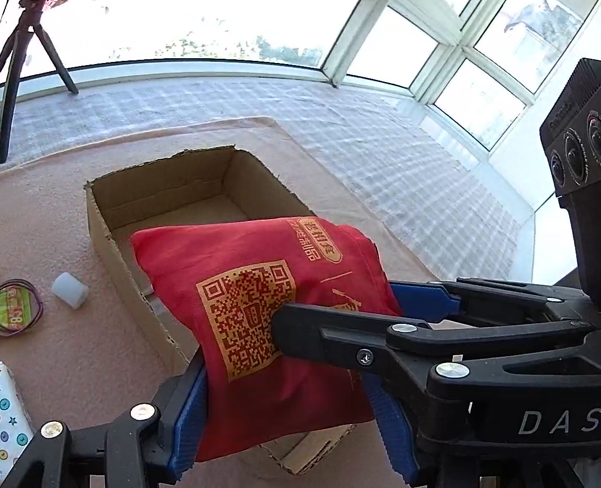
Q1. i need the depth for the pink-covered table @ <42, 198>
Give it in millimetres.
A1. 256 millimetres

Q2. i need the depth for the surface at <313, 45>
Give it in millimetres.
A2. 785 millimetres

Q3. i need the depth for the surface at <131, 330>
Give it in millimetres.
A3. 224 millimetres

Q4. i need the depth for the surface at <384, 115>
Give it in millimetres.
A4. 916 millimetres

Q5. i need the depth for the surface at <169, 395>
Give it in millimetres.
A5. 82 millimetres

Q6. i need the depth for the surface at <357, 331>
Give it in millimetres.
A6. 95 millimetres

